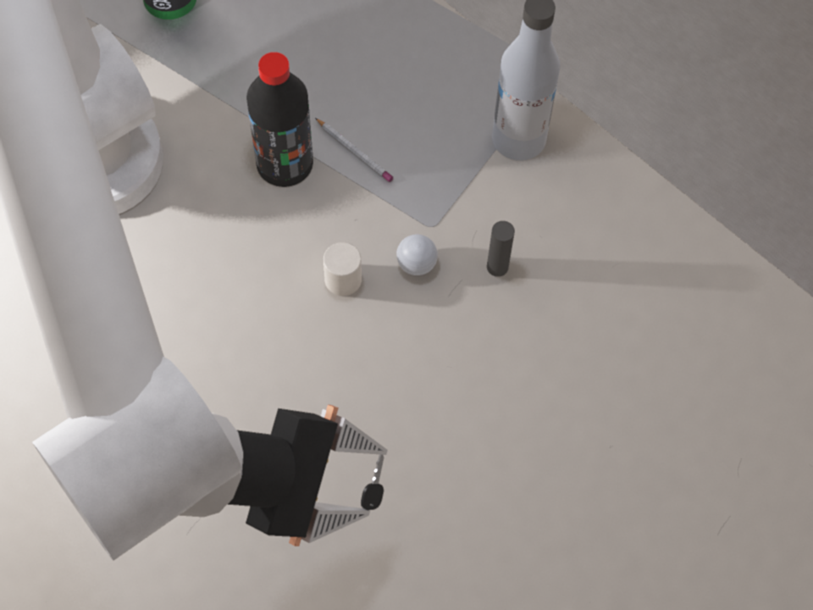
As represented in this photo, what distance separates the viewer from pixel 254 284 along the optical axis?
1.52m

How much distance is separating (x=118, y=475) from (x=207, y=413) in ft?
0.26

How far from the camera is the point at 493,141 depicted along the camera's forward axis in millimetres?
1597

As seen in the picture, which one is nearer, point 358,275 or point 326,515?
point 326,515

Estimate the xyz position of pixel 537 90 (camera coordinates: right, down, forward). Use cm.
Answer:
(13.2, -21.7, 146.9)

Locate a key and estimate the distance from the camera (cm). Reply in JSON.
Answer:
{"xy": [373, 489], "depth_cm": 130.9}

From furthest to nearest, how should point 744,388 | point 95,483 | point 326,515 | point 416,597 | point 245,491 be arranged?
point 744,388, point 416,597, point 326,515, point 245,491, point 95,483

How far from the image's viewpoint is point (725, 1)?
257.7 cm

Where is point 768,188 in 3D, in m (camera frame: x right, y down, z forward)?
(0.599, -0.193, 2.411)

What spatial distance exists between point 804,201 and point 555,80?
3.471 ft

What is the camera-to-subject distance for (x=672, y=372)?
1.48 metres

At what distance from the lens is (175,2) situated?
1640 millimetres

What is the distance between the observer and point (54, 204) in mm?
1097

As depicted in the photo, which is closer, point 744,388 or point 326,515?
point 326,515

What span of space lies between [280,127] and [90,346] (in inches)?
17.68

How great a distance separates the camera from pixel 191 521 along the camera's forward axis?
1.41 m

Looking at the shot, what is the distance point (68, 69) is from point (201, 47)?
51.9cm

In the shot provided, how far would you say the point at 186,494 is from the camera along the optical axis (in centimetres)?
108.7

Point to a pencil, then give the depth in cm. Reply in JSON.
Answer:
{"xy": [356, 151], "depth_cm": 158.3}
